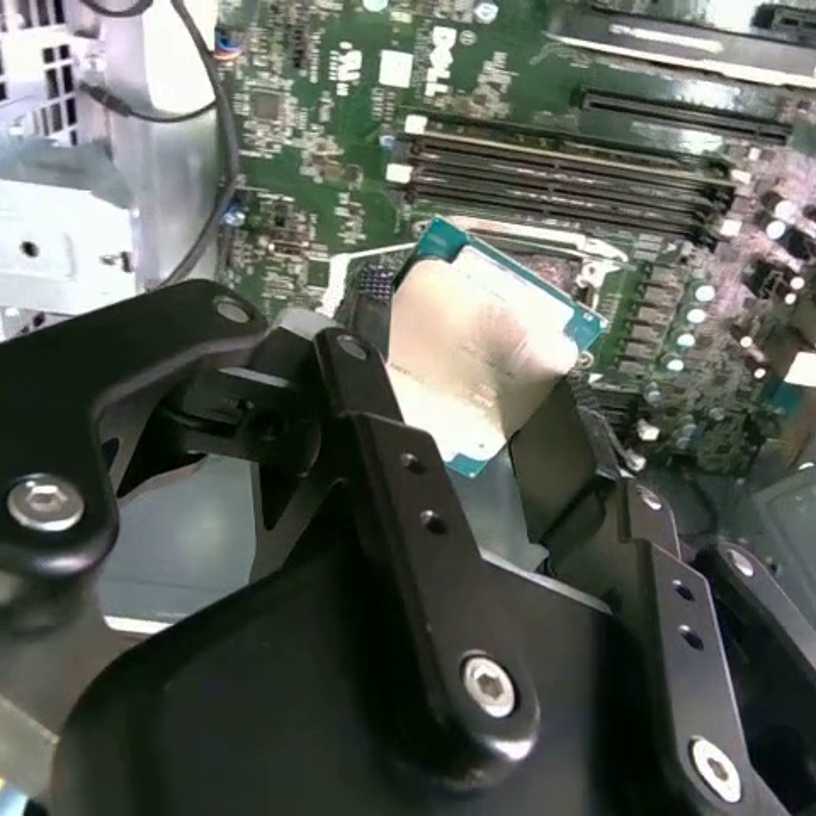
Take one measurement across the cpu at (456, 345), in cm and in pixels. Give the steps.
Physical size ~ 4.1 cm
Endpoints: (391, 303), (540, 401)
Size in the image = sqrt((540 - 391)**2 + (401 - 303)**2) = 178 px
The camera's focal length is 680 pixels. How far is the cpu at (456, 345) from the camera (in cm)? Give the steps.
Distance = focal length * physical size / size in the image = 680 * 4.1 / 178 = 15.7 cm
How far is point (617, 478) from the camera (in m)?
0.125
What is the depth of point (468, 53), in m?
0.275
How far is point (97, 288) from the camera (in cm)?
24.7
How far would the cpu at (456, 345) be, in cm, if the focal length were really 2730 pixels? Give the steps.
Distance = focal length * physical size / size in the image = 2730 * 4.1 / 178 = 62.9 cm
